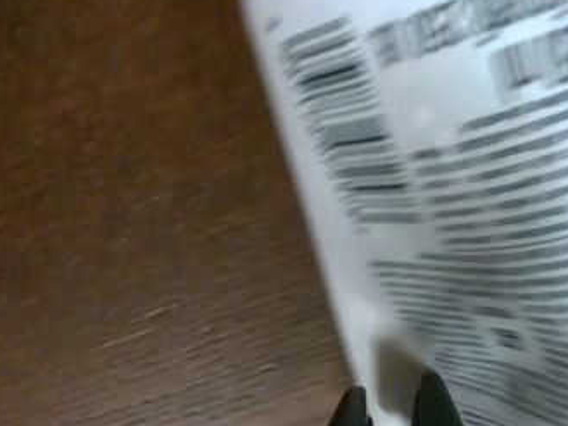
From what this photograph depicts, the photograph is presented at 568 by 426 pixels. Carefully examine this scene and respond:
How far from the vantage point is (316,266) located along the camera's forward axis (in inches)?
4.64

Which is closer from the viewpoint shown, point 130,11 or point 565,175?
point 565,175

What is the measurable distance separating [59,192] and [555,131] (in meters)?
0.106

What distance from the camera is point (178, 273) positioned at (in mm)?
130

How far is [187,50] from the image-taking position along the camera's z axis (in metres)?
0.118

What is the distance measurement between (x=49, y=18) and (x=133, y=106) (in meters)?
0.026

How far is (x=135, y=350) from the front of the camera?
138 mm

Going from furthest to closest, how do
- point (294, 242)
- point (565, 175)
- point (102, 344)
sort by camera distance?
point (102, 344)
point (294, 242)
point (565, 175)

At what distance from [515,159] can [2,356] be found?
0.432ft

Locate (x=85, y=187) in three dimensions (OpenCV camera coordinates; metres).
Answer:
(-0.043, -0.006, 0.133)

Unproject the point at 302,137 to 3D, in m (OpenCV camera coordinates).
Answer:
(0.004, -0.015, 0.110)

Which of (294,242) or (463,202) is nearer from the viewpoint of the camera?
(463,202)

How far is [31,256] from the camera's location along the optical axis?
5.60 inches

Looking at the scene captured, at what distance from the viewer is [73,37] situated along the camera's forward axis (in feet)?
0.416

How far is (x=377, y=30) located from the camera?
9.5 centimetres

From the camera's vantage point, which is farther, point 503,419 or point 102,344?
point 102,344

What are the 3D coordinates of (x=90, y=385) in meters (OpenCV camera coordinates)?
(-0.046, 0.042, 0.144)

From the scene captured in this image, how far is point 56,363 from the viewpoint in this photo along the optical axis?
0.480 feet

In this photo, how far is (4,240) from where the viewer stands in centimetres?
14.4

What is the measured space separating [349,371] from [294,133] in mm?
52

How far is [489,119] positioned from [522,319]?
3.7cm

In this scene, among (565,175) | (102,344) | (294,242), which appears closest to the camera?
(565,175)

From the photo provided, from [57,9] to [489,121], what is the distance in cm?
9.3
